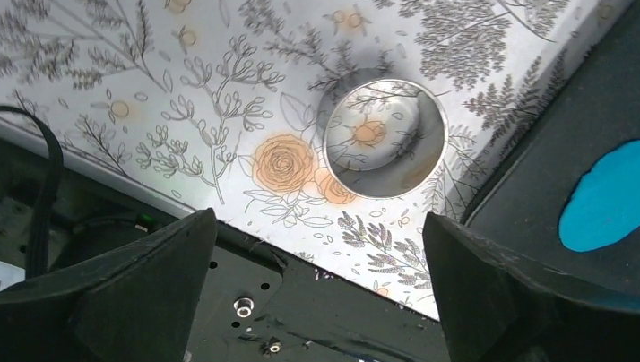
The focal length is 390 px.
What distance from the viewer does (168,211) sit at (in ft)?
0.802

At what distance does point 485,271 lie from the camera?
9.3cm

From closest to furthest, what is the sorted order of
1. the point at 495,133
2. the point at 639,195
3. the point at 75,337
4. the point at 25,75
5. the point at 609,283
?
the point at 75,337 < the point at 25,75 < the point at 495,133 < the point at 639,195 < the point at 609,283

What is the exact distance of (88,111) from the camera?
0.684 ft

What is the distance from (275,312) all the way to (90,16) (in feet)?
0.738

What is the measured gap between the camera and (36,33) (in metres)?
0.188

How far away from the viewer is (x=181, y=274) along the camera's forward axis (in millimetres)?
118

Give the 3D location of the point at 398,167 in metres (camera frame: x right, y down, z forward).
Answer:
(0.050, -0.009, 0.247)

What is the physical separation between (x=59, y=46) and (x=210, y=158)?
0.094m

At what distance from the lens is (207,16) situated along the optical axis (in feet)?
0.643

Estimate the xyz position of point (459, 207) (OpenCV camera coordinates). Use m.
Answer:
(0.101, 0.019, 0.279)

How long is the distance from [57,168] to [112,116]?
0.044 meters

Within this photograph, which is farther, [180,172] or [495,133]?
[495,133]

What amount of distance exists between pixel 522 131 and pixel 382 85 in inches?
4.22

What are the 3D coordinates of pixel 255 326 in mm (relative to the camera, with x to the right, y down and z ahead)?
(-49, 111, 297)

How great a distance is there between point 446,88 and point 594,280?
0.247 m

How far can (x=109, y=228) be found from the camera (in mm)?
210

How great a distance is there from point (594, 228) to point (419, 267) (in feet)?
0.488

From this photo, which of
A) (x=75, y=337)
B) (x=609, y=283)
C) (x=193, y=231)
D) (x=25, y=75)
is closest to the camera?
(x=75, y=337)

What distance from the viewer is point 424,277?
305mm

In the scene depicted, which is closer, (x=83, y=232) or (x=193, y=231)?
(x=193, y=231)

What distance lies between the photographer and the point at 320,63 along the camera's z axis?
0.216 meters

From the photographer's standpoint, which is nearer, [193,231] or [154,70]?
[193,231]
